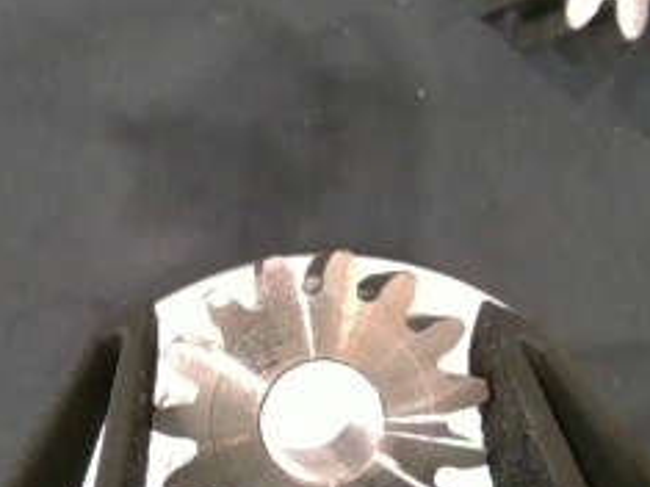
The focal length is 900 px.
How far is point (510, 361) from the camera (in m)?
0.108
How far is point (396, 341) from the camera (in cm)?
11.3
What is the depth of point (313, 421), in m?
0.115
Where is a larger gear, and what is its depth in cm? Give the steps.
Location: (313, 419)
Opposite edges: (194, 399), (465, 438)
Span in pixels = √((465 − 194)² + (438 − 399)²) = 274 px
Real span ≈ 3.5 cm
Depth = focal length × real span ÷ span in pixels = 900 × 3.5 ÷ 274 = 11.5 cm
